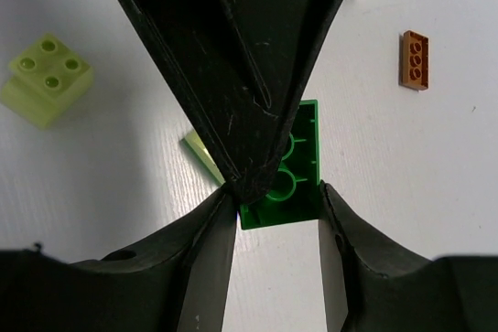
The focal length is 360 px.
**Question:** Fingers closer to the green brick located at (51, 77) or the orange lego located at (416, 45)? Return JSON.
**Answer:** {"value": "green brick"}

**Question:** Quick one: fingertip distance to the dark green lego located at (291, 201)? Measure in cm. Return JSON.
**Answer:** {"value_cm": 1.0}

